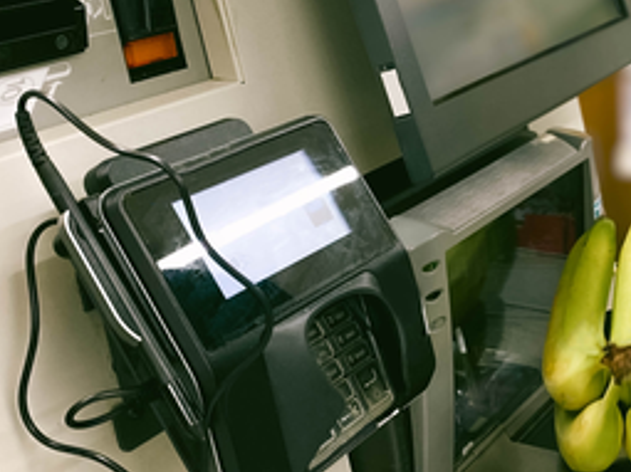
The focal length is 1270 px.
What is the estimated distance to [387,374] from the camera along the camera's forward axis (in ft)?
2.92

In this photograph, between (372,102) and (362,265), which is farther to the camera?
(372,102)

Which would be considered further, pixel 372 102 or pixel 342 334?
pixel 372 102

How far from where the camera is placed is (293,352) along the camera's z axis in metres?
0.80

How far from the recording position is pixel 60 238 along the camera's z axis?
793 millimetres

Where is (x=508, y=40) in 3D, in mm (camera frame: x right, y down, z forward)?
(168, -171, 1102)

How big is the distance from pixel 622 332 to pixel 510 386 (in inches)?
6.8

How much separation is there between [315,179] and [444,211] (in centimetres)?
19

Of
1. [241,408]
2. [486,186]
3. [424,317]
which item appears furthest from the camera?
[486,186]

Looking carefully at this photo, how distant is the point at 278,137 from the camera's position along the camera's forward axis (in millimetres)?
874

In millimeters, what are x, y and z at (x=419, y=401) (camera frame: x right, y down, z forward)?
(83, 132, 1019)

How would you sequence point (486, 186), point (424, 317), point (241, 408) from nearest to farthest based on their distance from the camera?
1. point (241, 408)
2. point (424, 317)
3. point (486, 186)

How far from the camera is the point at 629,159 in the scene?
282 centimetres

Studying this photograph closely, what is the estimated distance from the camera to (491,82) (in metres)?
1.05

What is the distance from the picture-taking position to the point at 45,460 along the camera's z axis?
31.8 inches

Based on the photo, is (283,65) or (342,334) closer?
(342,334)

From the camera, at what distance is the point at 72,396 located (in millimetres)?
829

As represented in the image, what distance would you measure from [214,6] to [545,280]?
1.49 ft

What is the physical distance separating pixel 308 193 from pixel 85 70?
18cm

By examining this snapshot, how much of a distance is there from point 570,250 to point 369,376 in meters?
0.42

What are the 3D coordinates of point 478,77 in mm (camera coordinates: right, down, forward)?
(134, -131, 1045)

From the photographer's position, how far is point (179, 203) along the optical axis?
79 centimetres

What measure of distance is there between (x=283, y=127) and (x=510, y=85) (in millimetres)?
277
